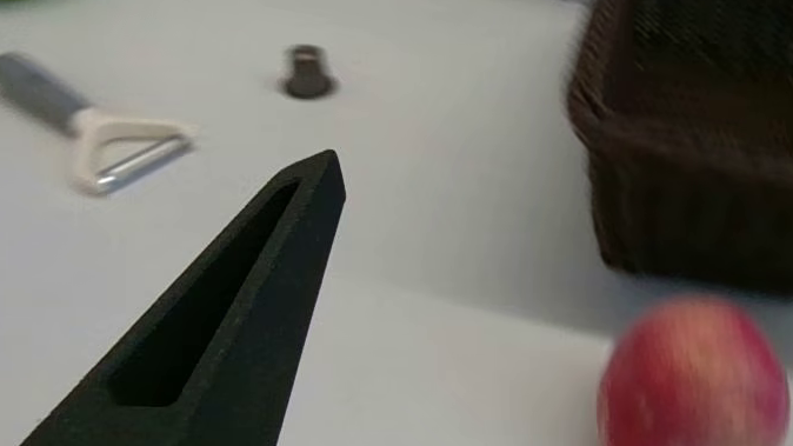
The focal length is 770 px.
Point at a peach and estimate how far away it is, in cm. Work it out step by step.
Pixel: (718, 434)
Edges: (598, 394), (787, 394)
Span in the image = 787 - 598 = 189 px
True span: about 7.4 cm
Distance = focal length * true span / span in the image = 770 * 7.4 / 189 = 30.1 cm
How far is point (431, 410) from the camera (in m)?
0.350
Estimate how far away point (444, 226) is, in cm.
44.5
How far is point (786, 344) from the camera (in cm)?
39.3
